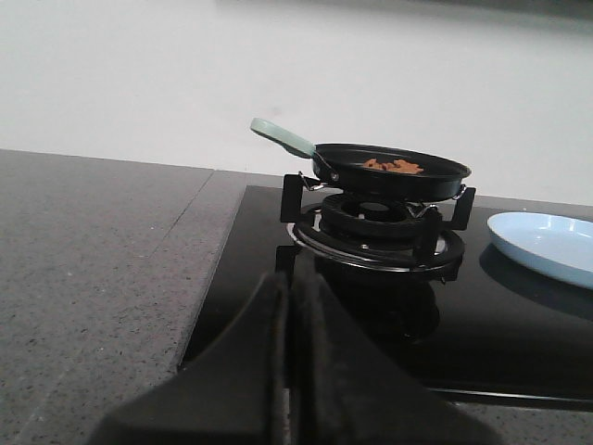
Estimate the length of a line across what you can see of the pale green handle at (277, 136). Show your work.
True size ≈ 6.2 cm
Edges: (251, 123), (313, 154)
Apparent size = √((313 - 251)² + (154 - 123)²) = 69 px
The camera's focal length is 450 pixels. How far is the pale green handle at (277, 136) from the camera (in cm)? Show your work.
Depth = focal length × true size / apparent size = 450 × 6.2 / 69 = 40.4 cm
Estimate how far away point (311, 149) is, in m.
0.403
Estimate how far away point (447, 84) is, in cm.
71.0
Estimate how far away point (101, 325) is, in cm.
29.4
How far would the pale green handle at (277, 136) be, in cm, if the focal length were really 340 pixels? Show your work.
Depth = focal length × true size / apparent size = 340 × 6.2 / 69 = 30.6 cm
